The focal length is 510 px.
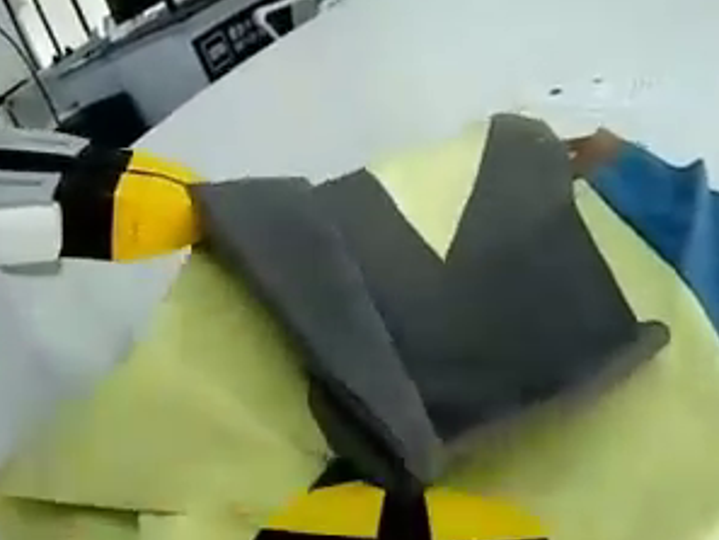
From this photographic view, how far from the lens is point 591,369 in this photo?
15.5 centimetres

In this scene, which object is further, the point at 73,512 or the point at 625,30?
the point at 625,30

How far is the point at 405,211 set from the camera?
0.232 metres

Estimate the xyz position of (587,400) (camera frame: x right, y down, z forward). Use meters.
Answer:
(0.073, 0.043, 0.150)

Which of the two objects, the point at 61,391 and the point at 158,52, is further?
the point at 158,52

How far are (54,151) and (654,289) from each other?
23.9 cm

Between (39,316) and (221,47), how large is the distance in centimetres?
187.3

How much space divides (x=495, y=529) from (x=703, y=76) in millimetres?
348

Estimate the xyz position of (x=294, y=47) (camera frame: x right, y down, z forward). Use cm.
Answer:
(-9.4, -30.6, 65.5)

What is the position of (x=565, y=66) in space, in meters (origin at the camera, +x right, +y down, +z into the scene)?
(0.158, -0.158, 0.351)

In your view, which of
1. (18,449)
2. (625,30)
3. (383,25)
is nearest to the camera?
(18,449)

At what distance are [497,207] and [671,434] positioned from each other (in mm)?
129

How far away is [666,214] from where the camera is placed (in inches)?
7.59

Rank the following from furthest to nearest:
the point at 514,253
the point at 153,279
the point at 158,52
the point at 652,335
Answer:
the point at 158,52, the point at 153,279, the point at 514,253, the point at 652,335

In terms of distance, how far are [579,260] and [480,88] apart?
21.5 cm

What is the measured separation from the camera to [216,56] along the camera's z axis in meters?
1.907

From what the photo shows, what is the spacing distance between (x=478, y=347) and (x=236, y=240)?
0.089 meters

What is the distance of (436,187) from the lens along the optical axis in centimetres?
24.0

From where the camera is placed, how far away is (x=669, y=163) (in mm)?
227

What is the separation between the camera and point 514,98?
0.334 m

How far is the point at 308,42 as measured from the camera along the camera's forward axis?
0.656m

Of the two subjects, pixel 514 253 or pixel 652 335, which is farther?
pixel 514 253

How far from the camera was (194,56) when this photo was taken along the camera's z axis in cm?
184.2
